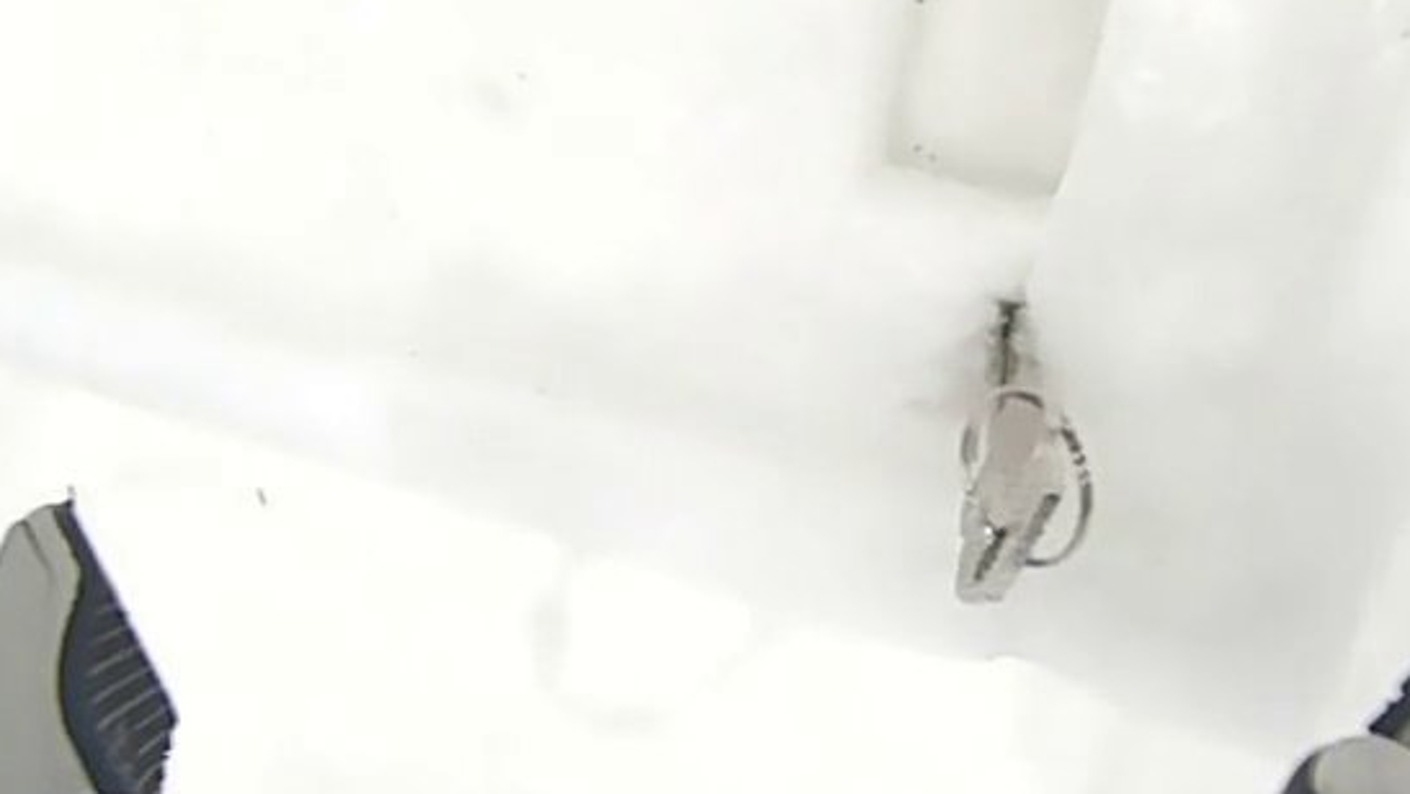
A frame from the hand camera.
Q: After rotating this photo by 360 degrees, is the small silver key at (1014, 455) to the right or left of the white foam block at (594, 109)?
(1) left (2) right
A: 2
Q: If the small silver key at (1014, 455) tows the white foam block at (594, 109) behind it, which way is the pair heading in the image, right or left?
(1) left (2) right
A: 2
